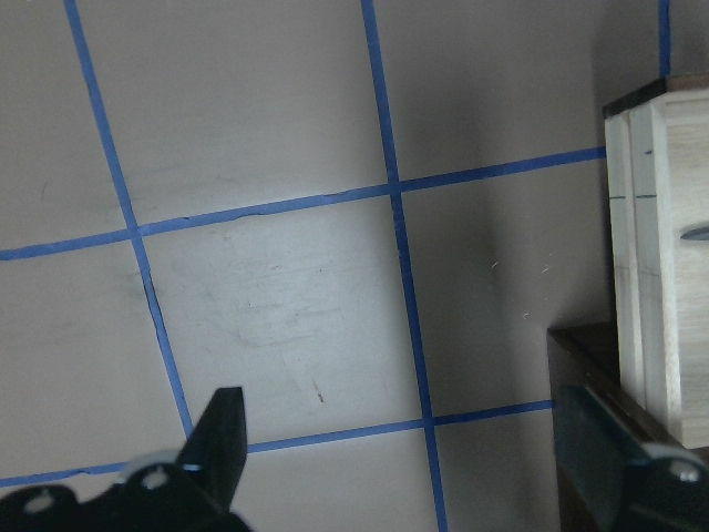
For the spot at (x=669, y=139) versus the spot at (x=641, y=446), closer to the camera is the spot at (x=641, y=446).
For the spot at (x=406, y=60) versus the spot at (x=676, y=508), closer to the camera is the spot at (x=676, y=508).
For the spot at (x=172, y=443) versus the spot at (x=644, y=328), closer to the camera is the spot at (x=644, y=328).
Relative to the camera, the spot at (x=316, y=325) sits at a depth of 49.1 cm.
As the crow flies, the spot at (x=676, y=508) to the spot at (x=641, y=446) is 2.8 cm.
